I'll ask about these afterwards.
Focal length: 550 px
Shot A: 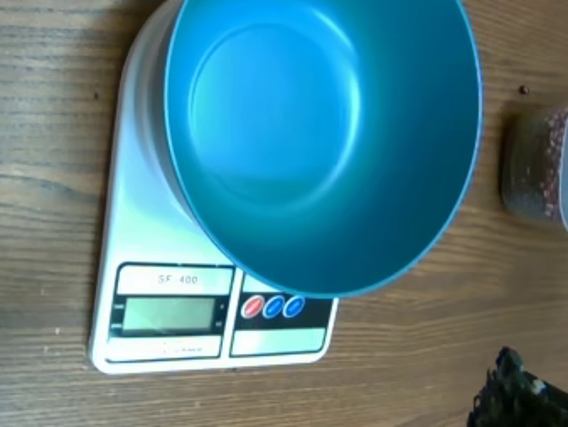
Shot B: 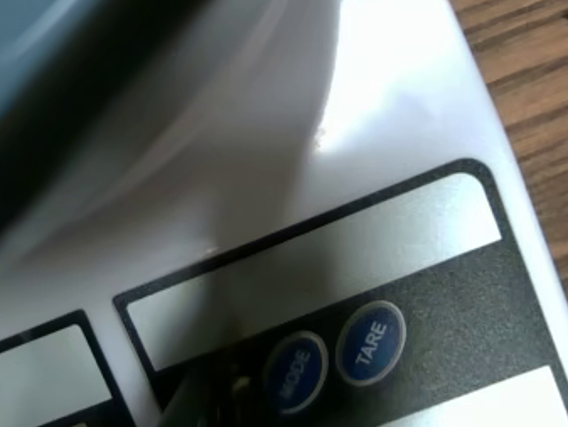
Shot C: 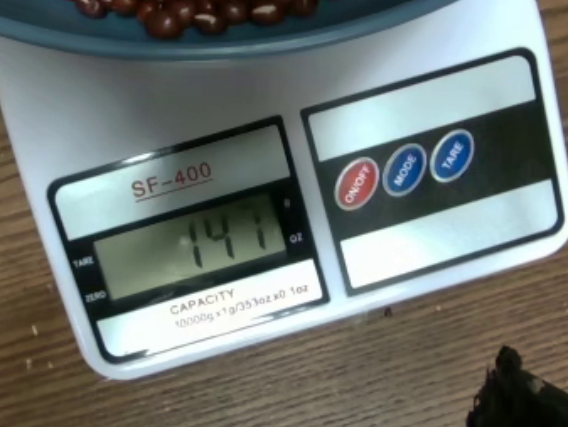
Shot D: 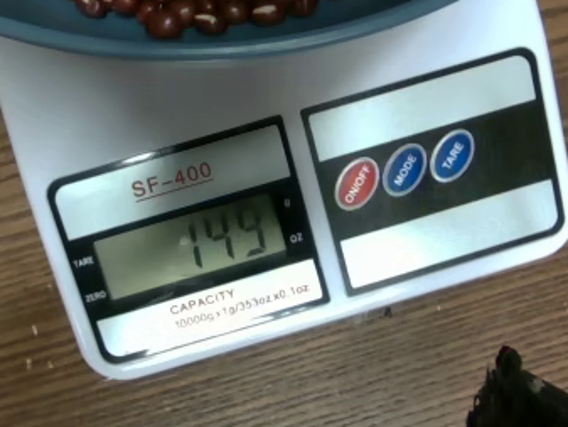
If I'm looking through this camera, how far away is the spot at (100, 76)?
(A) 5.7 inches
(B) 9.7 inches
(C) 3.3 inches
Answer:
A
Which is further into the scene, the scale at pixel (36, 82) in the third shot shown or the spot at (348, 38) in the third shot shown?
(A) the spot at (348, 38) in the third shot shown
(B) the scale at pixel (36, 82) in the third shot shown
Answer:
B
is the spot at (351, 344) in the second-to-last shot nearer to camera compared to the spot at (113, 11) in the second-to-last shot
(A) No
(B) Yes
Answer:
A
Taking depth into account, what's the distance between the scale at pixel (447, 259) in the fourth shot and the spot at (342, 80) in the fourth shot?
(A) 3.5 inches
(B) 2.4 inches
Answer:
B
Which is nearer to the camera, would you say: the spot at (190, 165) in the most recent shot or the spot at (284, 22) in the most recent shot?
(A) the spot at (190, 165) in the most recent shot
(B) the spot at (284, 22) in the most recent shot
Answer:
B
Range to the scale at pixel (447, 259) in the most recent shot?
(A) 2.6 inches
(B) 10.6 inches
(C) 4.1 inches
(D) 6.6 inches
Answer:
D
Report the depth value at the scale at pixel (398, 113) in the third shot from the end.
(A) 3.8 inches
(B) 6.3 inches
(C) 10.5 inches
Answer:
A
